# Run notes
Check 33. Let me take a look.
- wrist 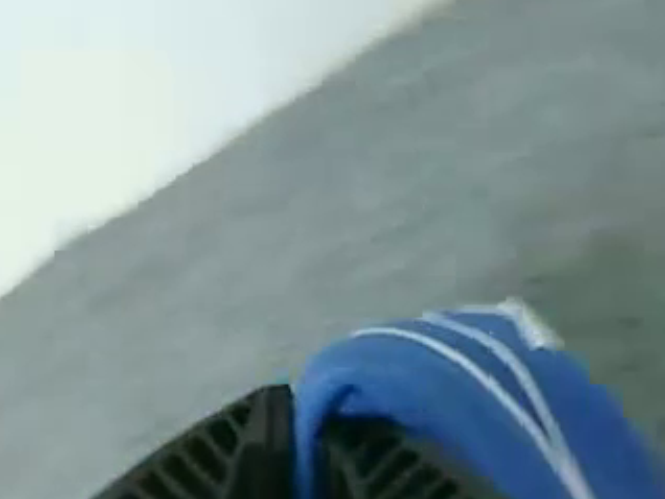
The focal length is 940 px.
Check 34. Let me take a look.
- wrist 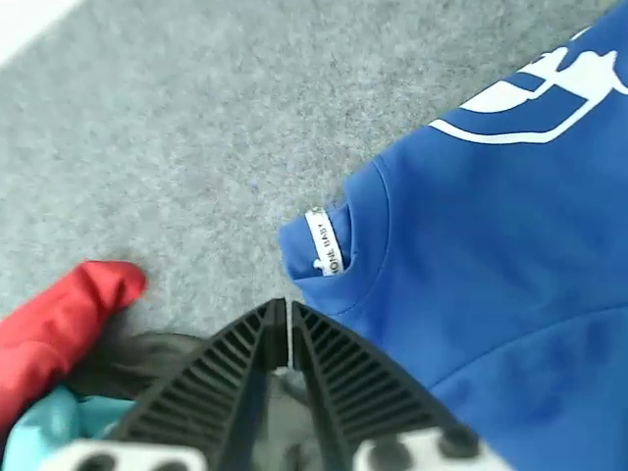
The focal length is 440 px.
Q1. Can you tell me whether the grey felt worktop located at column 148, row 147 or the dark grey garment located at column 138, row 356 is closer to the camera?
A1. the dark grey garment

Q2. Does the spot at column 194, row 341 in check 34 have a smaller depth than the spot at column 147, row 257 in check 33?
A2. yes

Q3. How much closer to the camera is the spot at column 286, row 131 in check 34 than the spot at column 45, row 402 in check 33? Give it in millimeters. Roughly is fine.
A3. 201 mm

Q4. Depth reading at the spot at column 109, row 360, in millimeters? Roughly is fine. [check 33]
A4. 468 mm

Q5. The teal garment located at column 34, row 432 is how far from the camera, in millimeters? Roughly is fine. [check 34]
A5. 199 mm

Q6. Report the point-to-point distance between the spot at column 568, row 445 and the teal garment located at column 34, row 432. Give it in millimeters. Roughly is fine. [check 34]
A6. 234 mm

